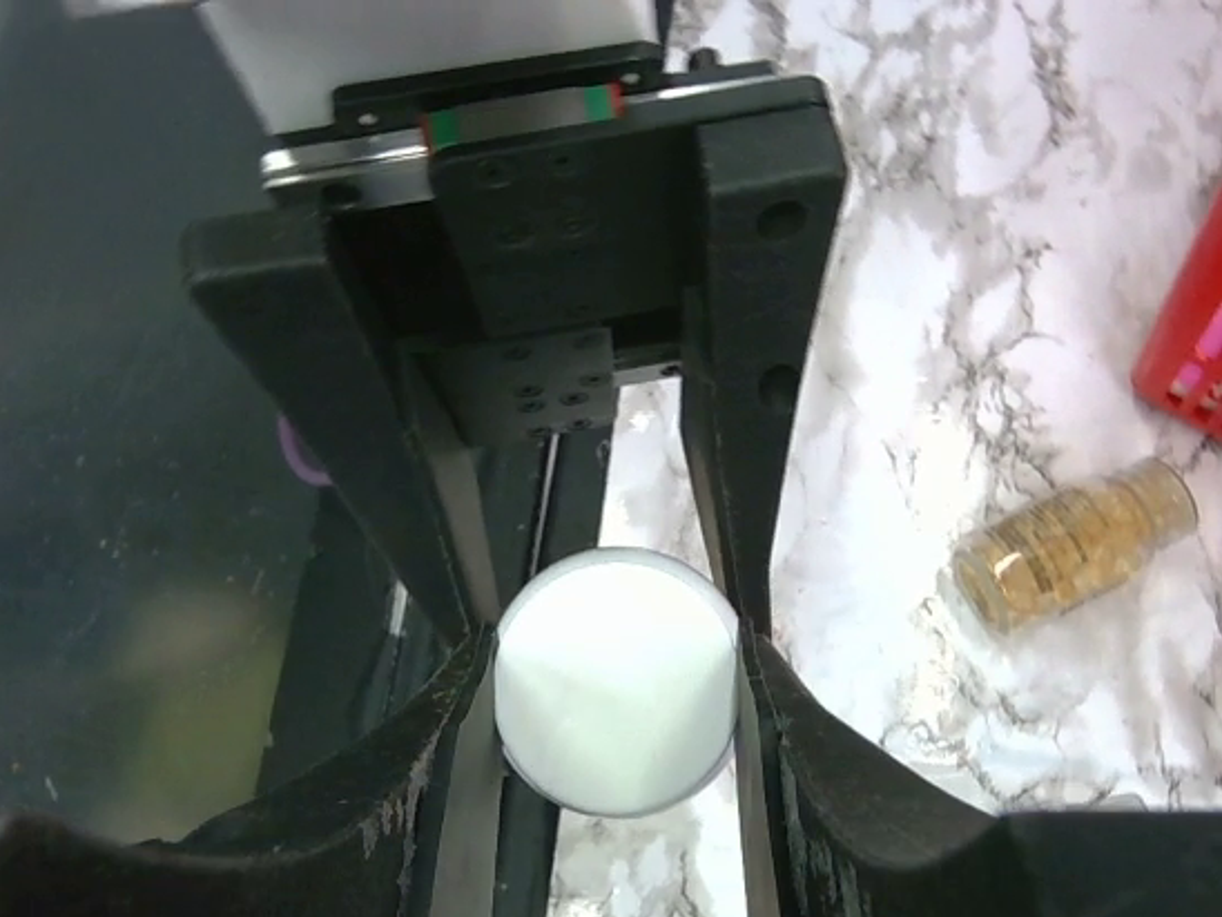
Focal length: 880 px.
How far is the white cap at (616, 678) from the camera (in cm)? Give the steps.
Physical span ≈ 4.1 cm
Endpoints: (616, 549), (616, 815)
Span in pixels = 815 - 549 = 266 px
Depth = focal length * physical span / span in pixels = 880 * 4.1 / 266 = 13.6 cm
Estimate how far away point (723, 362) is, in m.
0.15
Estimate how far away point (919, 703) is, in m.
0.40
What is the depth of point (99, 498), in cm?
50.8
